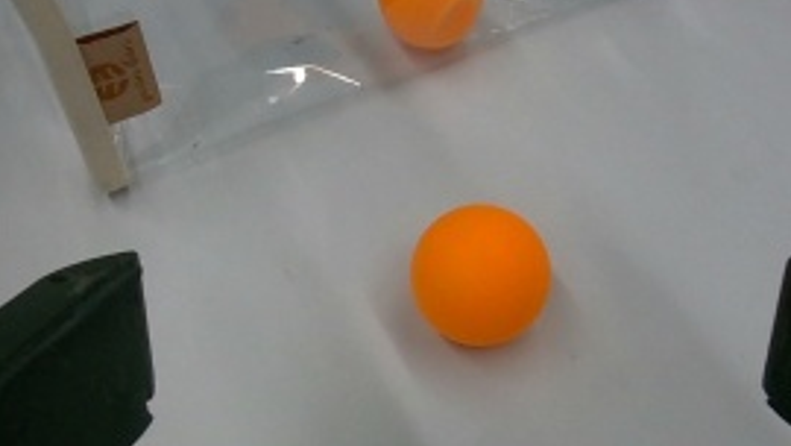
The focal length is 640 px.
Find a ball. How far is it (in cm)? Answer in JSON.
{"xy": [481, 274], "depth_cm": 16.7}
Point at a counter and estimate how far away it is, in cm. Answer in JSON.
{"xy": [689, 151], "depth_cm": 23.2}
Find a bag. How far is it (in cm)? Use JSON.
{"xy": [268, 19], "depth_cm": 26.5}
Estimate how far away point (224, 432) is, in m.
0.178
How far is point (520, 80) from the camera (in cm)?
24.9
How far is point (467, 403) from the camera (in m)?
0.183
